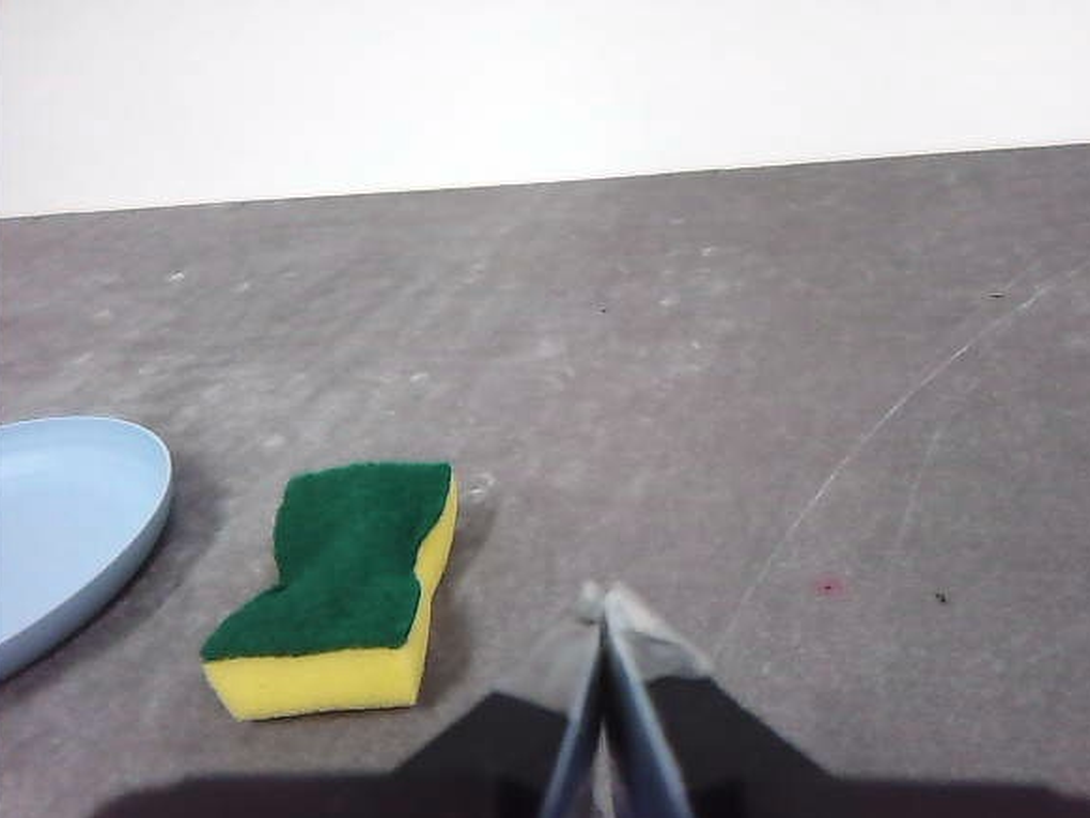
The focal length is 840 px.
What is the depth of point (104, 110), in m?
0.840
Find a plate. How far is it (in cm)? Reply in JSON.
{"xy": [83, 484], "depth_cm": 41.3}
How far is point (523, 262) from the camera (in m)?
0.621
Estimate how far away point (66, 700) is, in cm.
30.2
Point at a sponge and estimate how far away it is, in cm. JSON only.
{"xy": [329, 640], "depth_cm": 27.0}
